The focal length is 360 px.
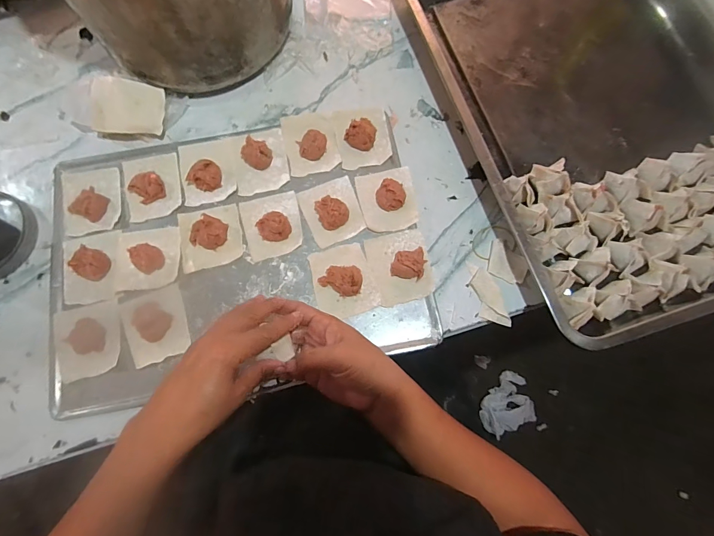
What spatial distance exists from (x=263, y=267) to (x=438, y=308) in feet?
0.728

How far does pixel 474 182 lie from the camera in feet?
1.593

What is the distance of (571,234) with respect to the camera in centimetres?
44.0

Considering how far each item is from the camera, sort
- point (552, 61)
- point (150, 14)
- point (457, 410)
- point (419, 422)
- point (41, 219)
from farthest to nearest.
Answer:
point (457, 410), point (552, 61), point (41, 219), point (150, 14), point (419, 422)

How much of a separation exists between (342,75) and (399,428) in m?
0.474

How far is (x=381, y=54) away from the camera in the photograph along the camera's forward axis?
54.3 centimetres

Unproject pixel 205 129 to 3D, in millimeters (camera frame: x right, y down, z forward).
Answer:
(-212, -193, 509)

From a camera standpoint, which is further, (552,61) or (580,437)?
(580,437)

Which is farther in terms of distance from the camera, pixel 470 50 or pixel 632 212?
pixel 470 50

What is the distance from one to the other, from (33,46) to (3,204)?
0.255 m

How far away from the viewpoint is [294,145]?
1.630ft

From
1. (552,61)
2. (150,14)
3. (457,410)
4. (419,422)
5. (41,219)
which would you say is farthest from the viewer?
(457,410)

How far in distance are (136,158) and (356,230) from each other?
316mm

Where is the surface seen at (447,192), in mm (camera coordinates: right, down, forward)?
(120, -100, 482)

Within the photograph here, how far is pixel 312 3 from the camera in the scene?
1.792ft

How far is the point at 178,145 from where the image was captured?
0.499m

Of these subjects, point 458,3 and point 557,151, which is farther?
point 458,3

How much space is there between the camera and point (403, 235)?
18.09 inches

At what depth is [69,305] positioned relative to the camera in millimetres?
446

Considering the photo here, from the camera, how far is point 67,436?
1.354 ft

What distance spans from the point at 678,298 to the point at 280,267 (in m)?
0.477

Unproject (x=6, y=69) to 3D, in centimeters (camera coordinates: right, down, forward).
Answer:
(-51.3, -29.1, 53.4)

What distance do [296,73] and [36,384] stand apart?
0.521 meters
